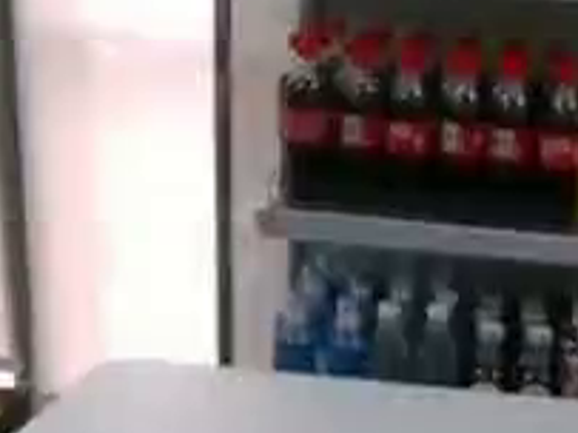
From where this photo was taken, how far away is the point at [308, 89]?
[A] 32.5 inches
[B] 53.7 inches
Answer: B
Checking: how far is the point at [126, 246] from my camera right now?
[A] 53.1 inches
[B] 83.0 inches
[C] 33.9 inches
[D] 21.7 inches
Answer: B
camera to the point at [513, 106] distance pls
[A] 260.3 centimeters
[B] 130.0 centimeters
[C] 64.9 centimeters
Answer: B
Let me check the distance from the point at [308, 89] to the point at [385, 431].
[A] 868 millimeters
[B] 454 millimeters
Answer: A
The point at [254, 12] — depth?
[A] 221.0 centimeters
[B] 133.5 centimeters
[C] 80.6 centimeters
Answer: B
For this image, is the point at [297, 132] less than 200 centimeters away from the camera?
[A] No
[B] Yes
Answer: B
